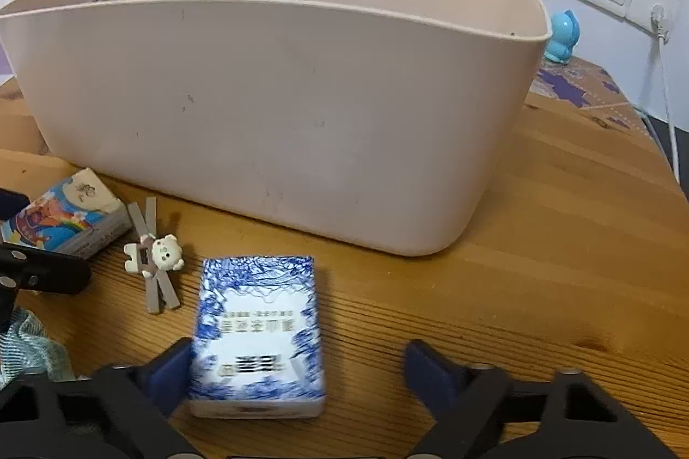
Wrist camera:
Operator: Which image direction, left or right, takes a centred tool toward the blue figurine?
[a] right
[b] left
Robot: a
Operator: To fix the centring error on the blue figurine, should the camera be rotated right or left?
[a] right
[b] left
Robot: a
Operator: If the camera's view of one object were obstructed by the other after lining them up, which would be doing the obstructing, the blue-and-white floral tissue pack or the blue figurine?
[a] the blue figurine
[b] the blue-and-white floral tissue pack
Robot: b
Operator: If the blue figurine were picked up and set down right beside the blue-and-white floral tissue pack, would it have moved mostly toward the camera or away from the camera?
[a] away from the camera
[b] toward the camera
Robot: b
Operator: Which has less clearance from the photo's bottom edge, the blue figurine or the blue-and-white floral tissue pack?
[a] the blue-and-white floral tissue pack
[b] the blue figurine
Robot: a
